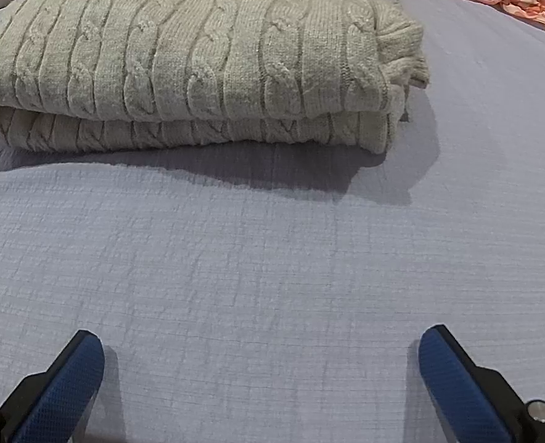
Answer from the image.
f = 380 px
1. Depth estimate for point [256, 378], please.
about 4.1 inches
2. How much distance separates the camera from the sweater seen at [188, 52]?
about 4.7 inches
3. Point [435, 240] is how far from the camera?
about 5.1 inches
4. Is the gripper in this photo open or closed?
The gripper is open, with its two fingers well apart.
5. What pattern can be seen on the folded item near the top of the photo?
It has a cable pattern of twisted, raised ridges.
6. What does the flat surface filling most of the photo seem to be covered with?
Woven fabric
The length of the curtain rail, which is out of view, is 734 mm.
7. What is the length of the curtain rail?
734 mm
